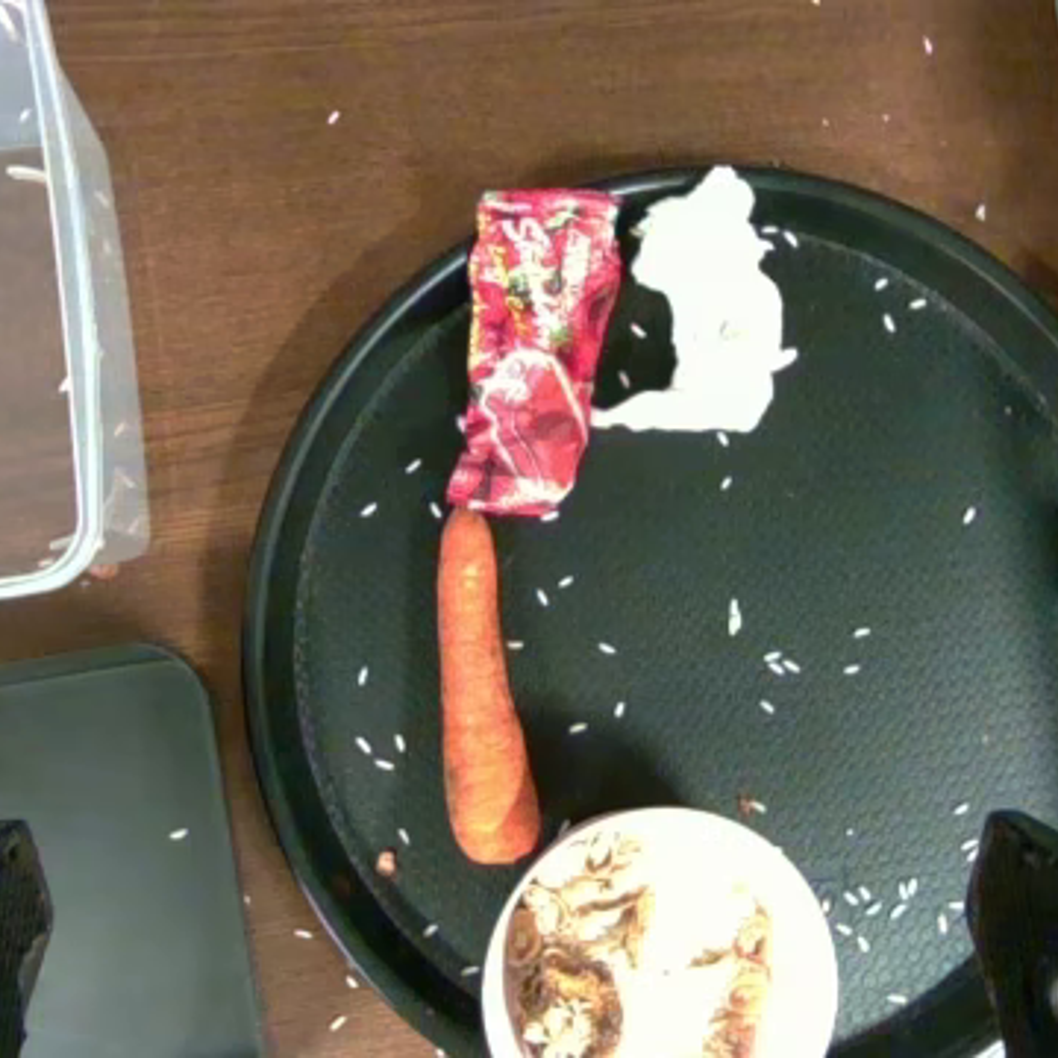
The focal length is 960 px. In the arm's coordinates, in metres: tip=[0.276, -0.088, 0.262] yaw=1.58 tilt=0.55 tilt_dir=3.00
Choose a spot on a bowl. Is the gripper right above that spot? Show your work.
Bowl: at (721, 850)
Spot straight below the gripper: (449, 681)
Error right in the image ≈ 0.099 m
Error up in the image ≈ -0.061 m
Image right, in the arm's axes = (cos(yaw), sin(yaw)) = (cos(1.58), sin(1.58)) = (-0.009, 1.000)
Image up, in the arm's axes = (-sin(yaw), cos(yaw)) = (-1.000, -0.009)
Move = error right × image right + error up × image up = 0.099 × (-0.009, 1.000) + (-0.061) × (-1.000, -0.009) = (0.060, 0.100) m
Goal = tip + move = (0.276, -0.088) + (0.060, 0.100) = (0.336, 0.012) m
Length of the move = √(0.060² + 0.100²) = 0.117 m
Lined up (within 0.02 m)? 0.117 ≥ 0.02, so no
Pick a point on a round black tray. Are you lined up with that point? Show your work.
Round black tray: at (936, 512)
Spot straight below the gripper: (449, 681)
Error right in the image ≈ 0.195 m
Error up in the image ≈ 0.066 m
Image right, in the arm's axes = (cos(yaw), sin(yaw)) = (cos(1.58), sin(1.58)) = (-0.009, 1.000)
Image up, in the arm's axes = (-sin(yaw), cos(yaw)) = (-1.000, -0.009)
Move = error right × image right + error up × image up = 0.195 × (-0.009, 1.000) + 0.066 × (-1.000, -0.009) = (-0.068, 0.194) m
Goal = tip + move = (0.276, -0.088) + (-0.068, 0.194) = (0.208, 0.106) m
Length of the move = √((-0.068)² + 0.194²) = 0.206 m
Lined up (within 0.02 m)? 0.206 ≥ 0.02, so no
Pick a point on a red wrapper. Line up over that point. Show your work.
Red wrapper: at (545, 263)
Spot straight below the gripper: (449, 681)
Error right in the image ≈ 0.031 m
Error up in the image ≈ 0.153 m
Image right, in the arm's axes = (cos(yaw), sin(yaw)) = (cos(1.58), sin(1.58)) = (-0.009, 1.000)
Image up, in the arm's axes = (-sin(yaw), cos(yaw)) = (-1.000, -0.009)
Move = error right × image right + error up × image up = 0.031 × (-0.009, 1.000) + 0.153 × (-1.000, -0.009) = (-0.153, 0.030) m
Goal = tip + move = (0.276, -0.088) + (-0.153, 0.030) = (0.123, -0.058) m
Length of the move = √((-0.153)² + 0.030²) = 0.156 m
Already lined up (within 0.02 m)? 0.156 ≥ 0.02, so no
